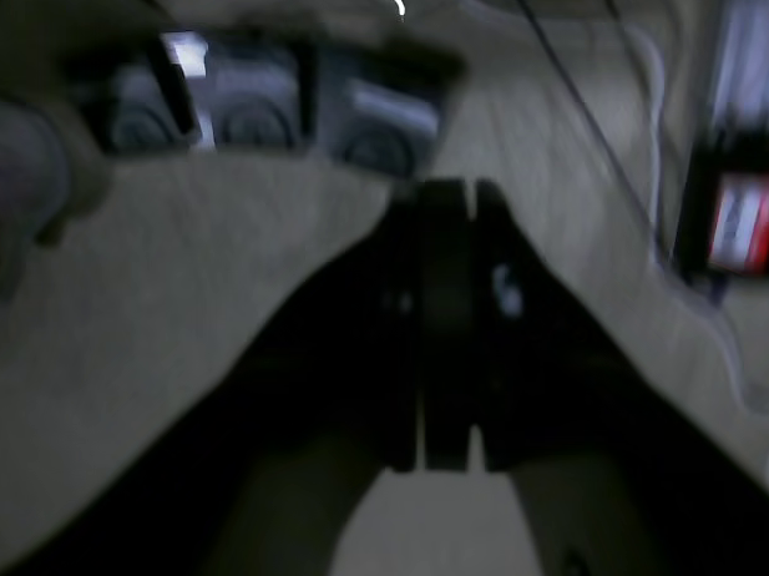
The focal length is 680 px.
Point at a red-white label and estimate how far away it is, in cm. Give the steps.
Position in the image: (749, 192)
Edges: (737, 272), (753, 175)
Size in pixels = √((753 - 737)² + (272 - 175)²) = 98 px
True size ≈ 9.2 cm
Distance = focal length · true size / size in pixels = 680 · 9.2 / 98 = 63.8 cm
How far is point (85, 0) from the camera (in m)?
0.665
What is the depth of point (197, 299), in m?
0.794
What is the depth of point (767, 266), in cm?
62.0
